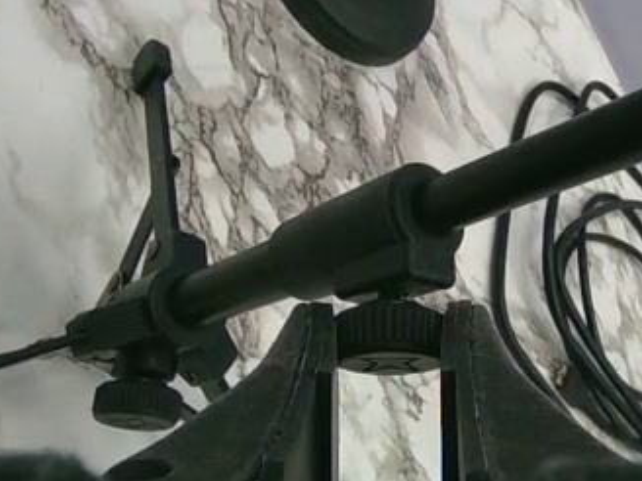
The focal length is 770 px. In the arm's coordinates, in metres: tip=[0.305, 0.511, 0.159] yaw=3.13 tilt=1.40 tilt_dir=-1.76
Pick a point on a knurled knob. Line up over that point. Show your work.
Knurled knob: pixel (390, 337)
Going straight down, the gripper lands at: (85, 425)
Gap right in the picture ≈ -0.013 m, after correcting for the viewing angle (in raw pixels, the point is right of the landing spot)
Gap up in the picture ≈ -0.008 m, after correcting for the viewing angle (in raw pixels, the point is above the landing spot)
Picture right, in the arm's axes = (cos(yaw), sin(yaw)) = (cos(3.13), sin(3.13)) = (-1.000, 0.012)
Picture up, in the arm's axes = (-sin(yaw), cos(yaw)) = (-0.012, -1.000)
Move = gap right · picture right + gap up · picture up = -0.013 · (-1.000, 0.012) + (-0.008) · (-0.012, -1.000) = (0.013, 0.008) m
New position = tip + move = (0.305, 0.511) + (0.013, 0.008) = (0.318, 0.519) m
Distance to move = √(0.013² + 0.008²) = 0.015 m
Lined up to begin with (within 0.02 m)? 0.015 < 0.02, so yes
